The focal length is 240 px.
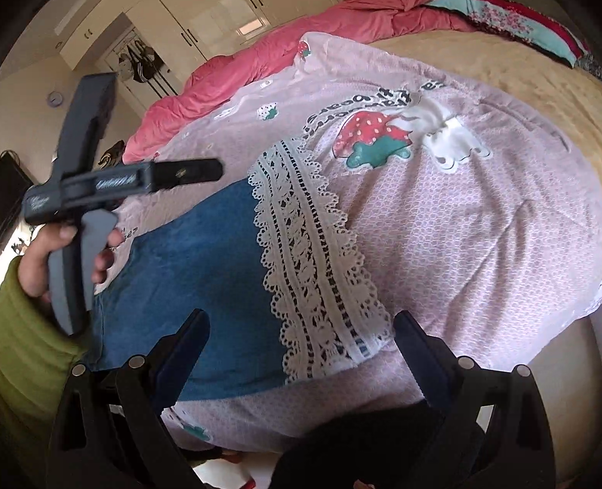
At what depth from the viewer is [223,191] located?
25.3 cm

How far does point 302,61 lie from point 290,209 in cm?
50.3

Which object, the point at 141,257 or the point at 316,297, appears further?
the point at 141,257

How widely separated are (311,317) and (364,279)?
3.6 cm

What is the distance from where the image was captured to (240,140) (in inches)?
14.47

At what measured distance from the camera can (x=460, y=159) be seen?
14.6 cm

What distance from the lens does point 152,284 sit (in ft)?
0.736

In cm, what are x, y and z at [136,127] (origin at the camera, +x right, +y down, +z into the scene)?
(-229.1, -164.7, 240.3)

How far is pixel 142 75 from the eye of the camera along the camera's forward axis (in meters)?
1.992

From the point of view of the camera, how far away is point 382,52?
0.298 m

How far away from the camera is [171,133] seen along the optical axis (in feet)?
2.451

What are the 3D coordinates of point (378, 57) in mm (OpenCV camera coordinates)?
(138, -334, 306)

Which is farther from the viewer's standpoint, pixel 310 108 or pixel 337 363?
pixel 310 108

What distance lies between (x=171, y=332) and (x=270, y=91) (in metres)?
0.538

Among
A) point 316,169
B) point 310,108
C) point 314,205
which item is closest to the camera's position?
point 314,205

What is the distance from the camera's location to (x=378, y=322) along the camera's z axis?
106 millimetres

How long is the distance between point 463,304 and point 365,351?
61 mm

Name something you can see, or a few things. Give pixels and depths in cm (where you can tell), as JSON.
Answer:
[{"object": "green sleeve", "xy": [22, 341]}, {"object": "lace hem", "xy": [315, 264]}, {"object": "pink strawberry sheet", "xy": [477, 245], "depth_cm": 11.3}]
